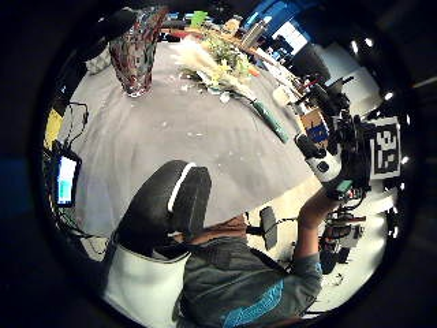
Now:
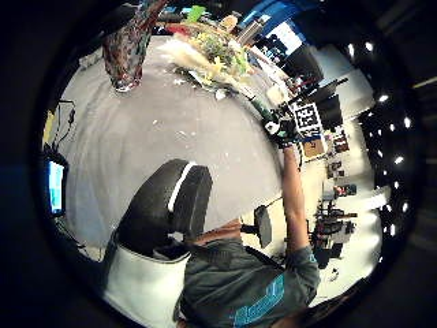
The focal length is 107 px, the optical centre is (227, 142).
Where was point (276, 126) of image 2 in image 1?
moved
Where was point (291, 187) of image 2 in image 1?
moved
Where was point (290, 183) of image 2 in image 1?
moved
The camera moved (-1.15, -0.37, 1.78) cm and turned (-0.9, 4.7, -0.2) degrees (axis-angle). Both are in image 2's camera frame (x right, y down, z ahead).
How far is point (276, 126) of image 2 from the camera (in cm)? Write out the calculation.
Same point in image 1: it moved, so can't triangulate
Depth by eye: about 37.6 cm
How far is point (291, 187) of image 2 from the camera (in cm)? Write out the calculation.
Same point in image 1: it moved, so can't triangulate
Depth by eye: about 31.1 cm
